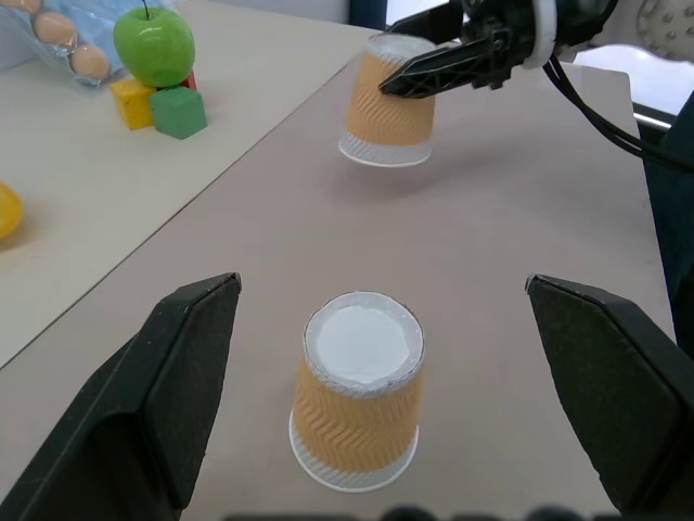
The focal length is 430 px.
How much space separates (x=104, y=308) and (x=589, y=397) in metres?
0.297

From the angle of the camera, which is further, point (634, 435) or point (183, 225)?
point (183, 225)

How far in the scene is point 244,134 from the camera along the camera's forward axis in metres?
0.466

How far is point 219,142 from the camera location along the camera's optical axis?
0.453 m

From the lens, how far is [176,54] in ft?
1.437

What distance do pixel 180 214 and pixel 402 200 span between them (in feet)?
0.627

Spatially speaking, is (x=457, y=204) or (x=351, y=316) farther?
(x=457, y=204)

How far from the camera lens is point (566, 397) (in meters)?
0.085

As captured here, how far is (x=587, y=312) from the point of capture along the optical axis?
7.9cm

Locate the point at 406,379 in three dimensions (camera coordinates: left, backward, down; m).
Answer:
(-0.023, -0.169, 0.046)

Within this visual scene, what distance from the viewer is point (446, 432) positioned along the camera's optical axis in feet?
0.764

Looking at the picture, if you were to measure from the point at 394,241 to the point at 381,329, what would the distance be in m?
0.171

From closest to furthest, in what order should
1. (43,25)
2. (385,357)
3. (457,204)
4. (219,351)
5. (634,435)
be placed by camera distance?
(634,435) → (219,351) → (385,357) → (457,204) → (43,25)

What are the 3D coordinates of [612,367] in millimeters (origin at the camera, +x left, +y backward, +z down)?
(-44, -72, 18)

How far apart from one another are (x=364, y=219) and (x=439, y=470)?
0.673ft

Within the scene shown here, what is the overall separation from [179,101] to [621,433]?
1.541 feet

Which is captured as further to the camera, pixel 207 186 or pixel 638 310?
pixel 207 186

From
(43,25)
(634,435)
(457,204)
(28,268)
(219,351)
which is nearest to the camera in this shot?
(634,435)

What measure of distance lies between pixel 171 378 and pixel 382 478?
0.174 meters

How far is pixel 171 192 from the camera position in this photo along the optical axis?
1.268 ft

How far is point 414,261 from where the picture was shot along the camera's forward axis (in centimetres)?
32.9

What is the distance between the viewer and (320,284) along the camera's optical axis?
1.021 ft

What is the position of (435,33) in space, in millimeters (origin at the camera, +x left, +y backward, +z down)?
(-67, -330, -176)
